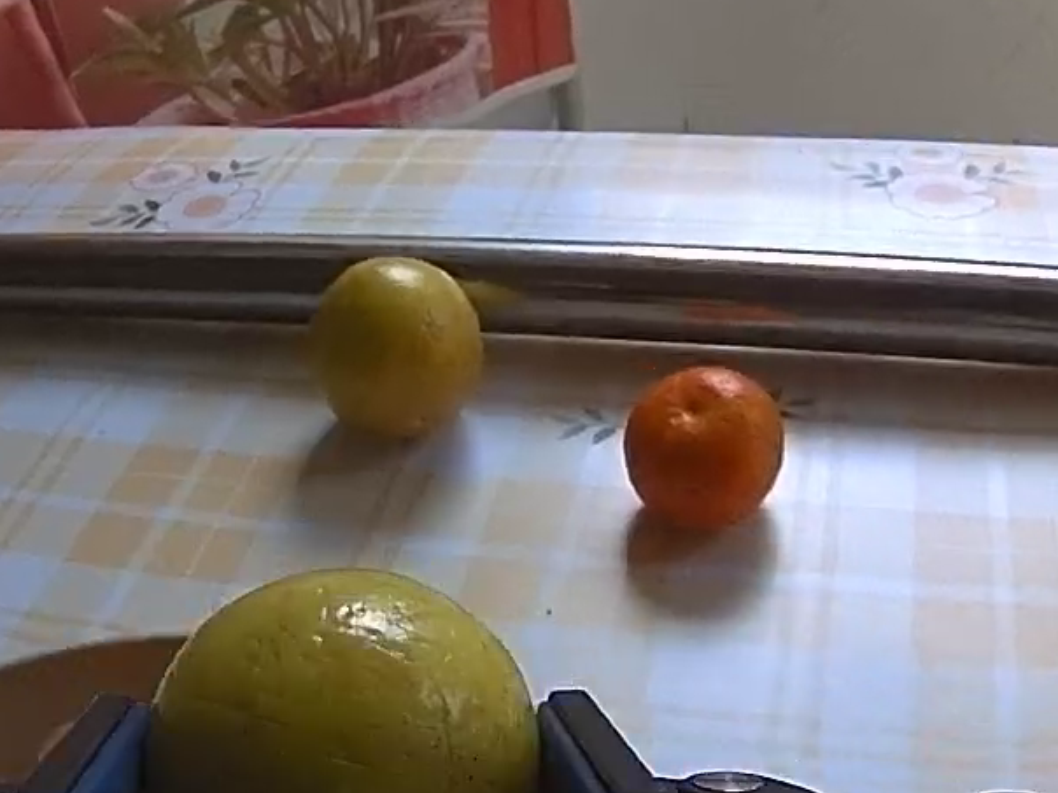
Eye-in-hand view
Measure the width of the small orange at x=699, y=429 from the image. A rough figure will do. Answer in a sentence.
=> A grasp on the small orange at x=699, y=429 requires a jaw opening of about 38 mm.
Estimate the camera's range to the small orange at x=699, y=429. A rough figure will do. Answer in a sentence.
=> The small orange at x=699, y=429 lies at roughly 296 mm from the camera.
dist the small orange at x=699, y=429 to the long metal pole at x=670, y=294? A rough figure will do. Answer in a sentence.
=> The distance from the small orange at x=699, y=429 to the long metal pole at x=670, y=294 is 71 mm.
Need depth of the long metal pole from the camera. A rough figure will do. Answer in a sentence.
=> The long metal pole is at a depth of 356 mm.
